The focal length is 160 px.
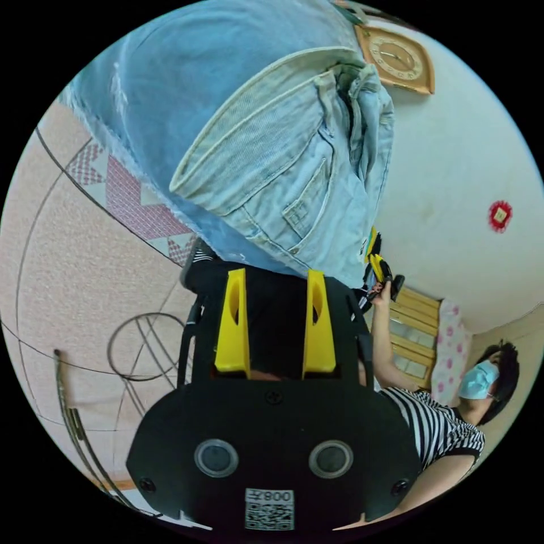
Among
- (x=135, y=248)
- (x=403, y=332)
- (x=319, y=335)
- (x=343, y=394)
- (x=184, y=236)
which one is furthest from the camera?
(x=403, y=332)

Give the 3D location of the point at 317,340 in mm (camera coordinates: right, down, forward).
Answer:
(21, 31, 72)

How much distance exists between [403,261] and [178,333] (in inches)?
94.55

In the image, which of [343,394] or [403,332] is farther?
[403,332]

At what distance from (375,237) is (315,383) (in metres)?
1.603

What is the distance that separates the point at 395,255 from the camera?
1570 millimetres

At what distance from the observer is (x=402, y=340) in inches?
64.67

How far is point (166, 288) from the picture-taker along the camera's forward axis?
0.778m

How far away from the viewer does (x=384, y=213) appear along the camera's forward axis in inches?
48.76

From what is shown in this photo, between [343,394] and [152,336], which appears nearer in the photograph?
[343,394]

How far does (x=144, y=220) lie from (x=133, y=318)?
0.537 m

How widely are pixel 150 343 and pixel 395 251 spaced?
2.443 m

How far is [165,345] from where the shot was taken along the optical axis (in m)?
0.902

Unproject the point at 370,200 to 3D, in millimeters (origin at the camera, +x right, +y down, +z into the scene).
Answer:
(340, -268, 458)

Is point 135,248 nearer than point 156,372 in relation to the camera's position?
Yes

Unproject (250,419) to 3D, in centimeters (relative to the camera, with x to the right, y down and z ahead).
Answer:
(-0.8, 4.8, 4.0)

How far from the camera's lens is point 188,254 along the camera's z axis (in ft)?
2.659

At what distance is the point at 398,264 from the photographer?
165.9 centimetres

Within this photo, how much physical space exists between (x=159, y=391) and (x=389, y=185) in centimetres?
262.6

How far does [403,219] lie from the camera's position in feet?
3.724

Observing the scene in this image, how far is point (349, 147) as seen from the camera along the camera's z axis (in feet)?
0.946

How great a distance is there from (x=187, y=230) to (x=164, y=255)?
0.580 ft

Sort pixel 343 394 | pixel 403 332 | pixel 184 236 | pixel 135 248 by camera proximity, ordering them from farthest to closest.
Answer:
pixel 403 332 > pixel 184 236 > pixel 135 248 > pixel 343 394
